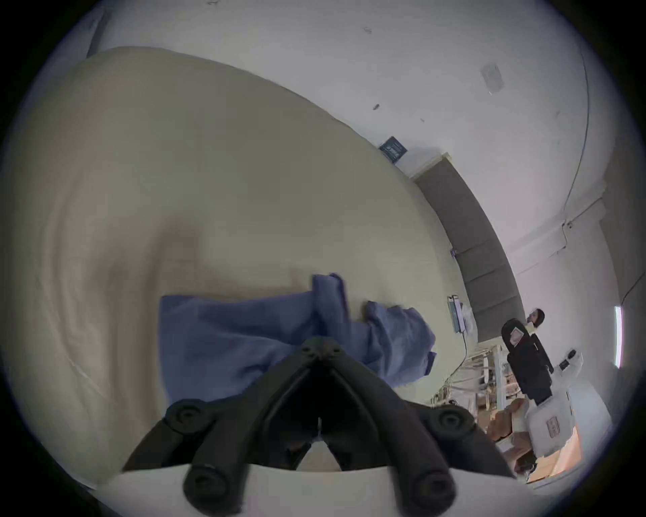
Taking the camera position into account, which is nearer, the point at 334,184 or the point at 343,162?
the point at 334,184

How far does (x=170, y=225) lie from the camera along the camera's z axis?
0.155 meters

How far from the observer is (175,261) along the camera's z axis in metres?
0.147

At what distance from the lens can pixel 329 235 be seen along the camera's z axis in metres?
0.313

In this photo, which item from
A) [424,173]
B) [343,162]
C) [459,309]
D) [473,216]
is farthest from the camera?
[424,173]

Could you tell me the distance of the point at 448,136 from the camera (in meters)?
0.919

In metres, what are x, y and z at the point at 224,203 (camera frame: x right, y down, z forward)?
(-0.123, -0.069, 0.209)

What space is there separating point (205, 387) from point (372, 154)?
3.129ft

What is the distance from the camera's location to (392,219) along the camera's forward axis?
539 mm

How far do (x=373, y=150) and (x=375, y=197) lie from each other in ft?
1.636

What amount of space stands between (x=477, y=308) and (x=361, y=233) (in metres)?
0.820

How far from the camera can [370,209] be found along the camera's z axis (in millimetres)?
466

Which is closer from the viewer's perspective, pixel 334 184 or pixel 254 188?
pixel 254 188

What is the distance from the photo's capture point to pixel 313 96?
0.695 meters

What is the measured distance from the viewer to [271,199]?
263 mm

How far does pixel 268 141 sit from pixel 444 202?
1065mm

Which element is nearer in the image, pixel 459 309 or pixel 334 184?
pixel 334 184

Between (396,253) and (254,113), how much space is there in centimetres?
48.6

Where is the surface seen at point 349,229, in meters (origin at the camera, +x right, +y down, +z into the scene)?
(0.050, -0.057, 0.361)

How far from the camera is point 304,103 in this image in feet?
2.023

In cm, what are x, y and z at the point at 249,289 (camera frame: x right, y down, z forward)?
(-7.8, 3.2, 18.9)

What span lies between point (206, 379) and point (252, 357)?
4.5cm

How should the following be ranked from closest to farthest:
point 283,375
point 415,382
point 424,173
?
point 283,375, point 415,382, point 424,173
